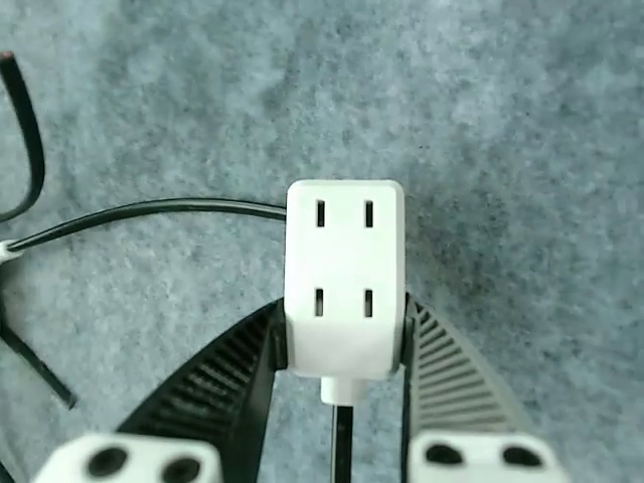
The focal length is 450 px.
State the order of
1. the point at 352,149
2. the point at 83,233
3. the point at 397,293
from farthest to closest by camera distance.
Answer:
the point at 83,233
the point at 352,149
the point at 397,293

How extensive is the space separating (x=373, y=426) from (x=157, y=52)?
150mm

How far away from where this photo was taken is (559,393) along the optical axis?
0.420 ft

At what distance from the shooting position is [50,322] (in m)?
0.212

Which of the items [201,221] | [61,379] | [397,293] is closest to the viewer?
[397,293]

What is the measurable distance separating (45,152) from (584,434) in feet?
0.725

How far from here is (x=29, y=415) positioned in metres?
0.232

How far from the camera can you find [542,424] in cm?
13.1

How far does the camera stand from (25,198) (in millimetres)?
188

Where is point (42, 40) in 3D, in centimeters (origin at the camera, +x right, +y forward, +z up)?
(-11.2, 18.3, 8.1)

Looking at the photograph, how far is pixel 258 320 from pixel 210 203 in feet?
0.209

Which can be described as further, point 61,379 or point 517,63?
point 61,379

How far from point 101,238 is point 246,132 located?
8.3cm

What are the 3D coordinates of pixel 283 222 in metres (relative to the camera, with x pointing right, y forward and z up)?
(-0.013, 0.155, 0.006)

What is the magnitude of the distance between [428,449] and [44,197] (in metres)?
0.193

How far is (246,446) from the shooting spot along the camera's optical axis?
0.086m

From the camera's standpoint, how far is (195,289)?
0.176 meters

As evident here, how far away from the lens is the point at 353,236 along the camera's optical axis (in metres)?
0.116

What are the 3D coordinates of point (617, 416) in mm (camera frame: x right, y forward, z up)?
(80, 123, -47)

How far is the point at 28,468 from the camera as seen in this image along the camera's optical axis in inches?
9.45

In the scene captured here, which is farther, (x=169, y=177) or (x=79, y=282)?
(x=79, y=282)

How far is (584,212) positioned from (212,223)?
0.119 meters
